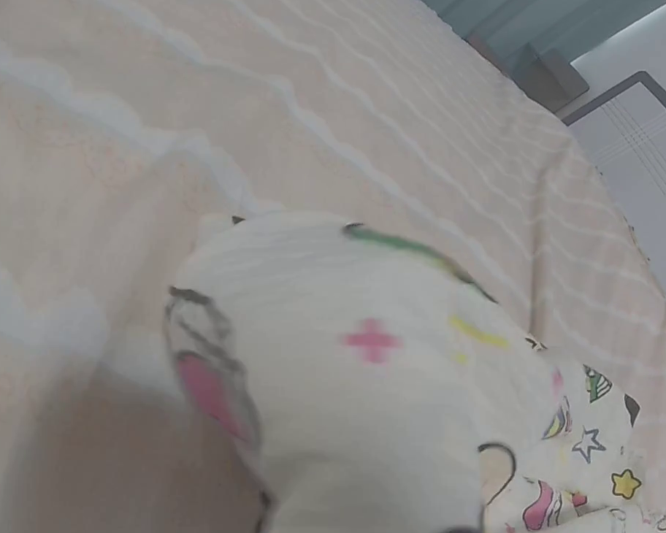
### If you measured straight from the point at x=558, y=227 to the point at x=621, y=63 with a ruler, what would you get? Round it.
47 in.

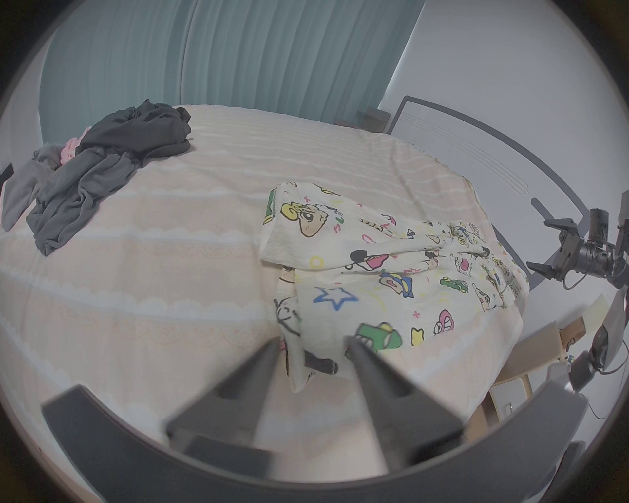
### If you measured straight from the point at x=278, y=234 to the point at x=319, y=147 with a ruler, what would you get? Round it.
18 in.

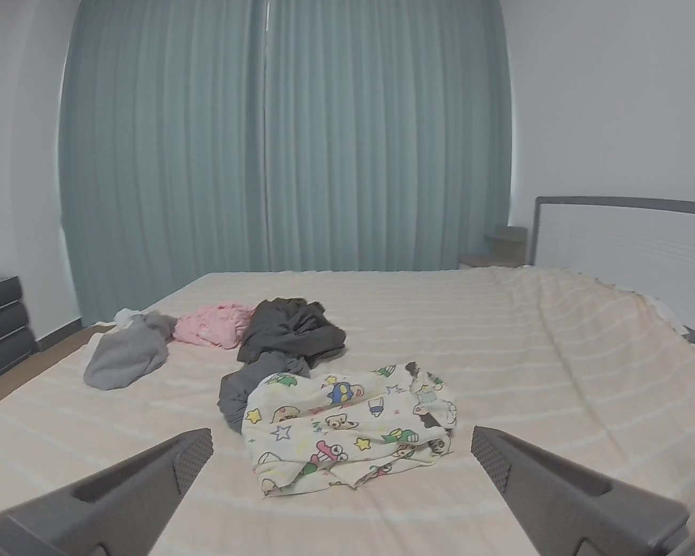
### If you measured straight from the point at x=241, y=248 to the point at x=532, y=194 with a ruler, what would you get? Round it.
75 in.

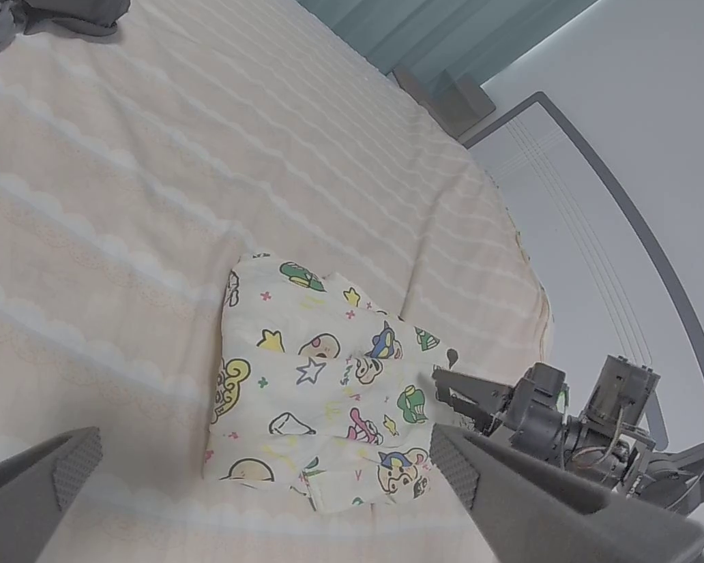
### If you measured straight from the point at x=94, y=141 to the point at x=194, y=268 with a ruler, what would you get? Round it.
6 in.

